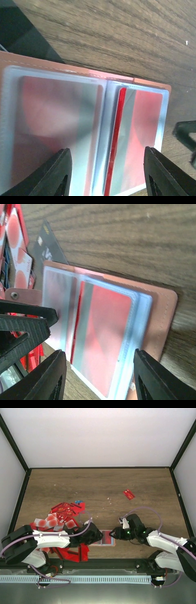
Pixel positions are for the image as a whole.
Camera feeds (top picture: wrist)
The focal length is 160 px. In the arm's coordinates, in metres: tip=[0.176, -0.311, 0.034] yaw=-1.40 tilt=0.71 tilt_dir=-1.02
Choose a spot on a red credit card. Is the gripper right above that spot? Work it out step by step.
Red credit card: at (138, 134)
Where the gripper would land: (91, 146)
Offset right in the picture ≈ 0.044 m
Offset up in the picture ≈ -0.003 m
Picture right, in the arm's axes = (cos(yaw), sin(yaw)) = (cos(-1.40), sin(-1.40)) = (0.170, -0.985)
Picture up, in the arm's axes = (-sin(yaw), cos(yaw)) = (0.985, 0.170)
Move = offset right × picture right + offset up × picture up = 0.044 × (0.170, -0.985) + (-0.003) × (0.985, 0.170) = (0.005, -0.044) m
Target = tip + move = (0.176, -0.311) + (0.005, -0.044) = (0.181, -0.355) m
Distance to move = √(0.005² + (-0.044)²) = 0.044 m
Lined up (within 0.02 m)? 0.044 ≥ 0.02, so no
